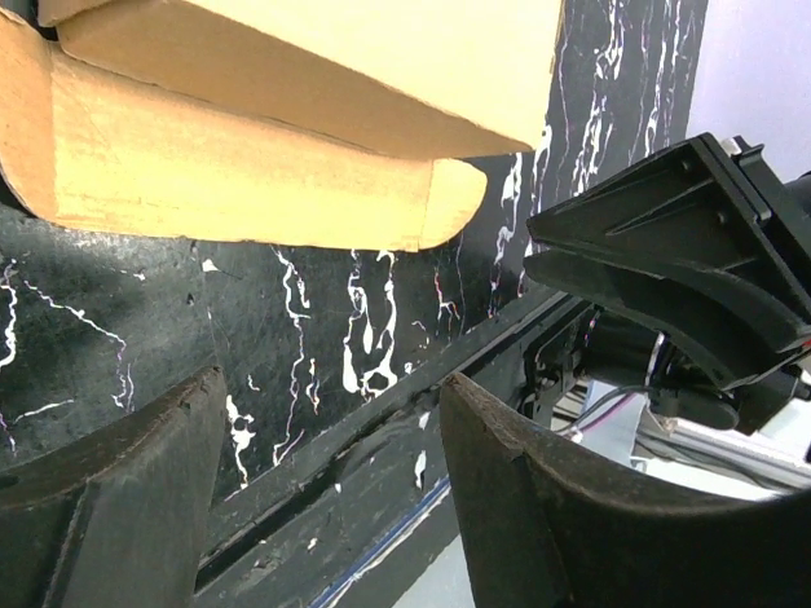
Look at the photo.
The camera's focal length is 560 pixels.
Is the cardboard at pixel (126, 161) left or right of the robot hand?
Left
The cardboard at pixel (126, 161): still ahead of the fingertips after they advance 0.023m in the direction they face? (yes/no)
Yes
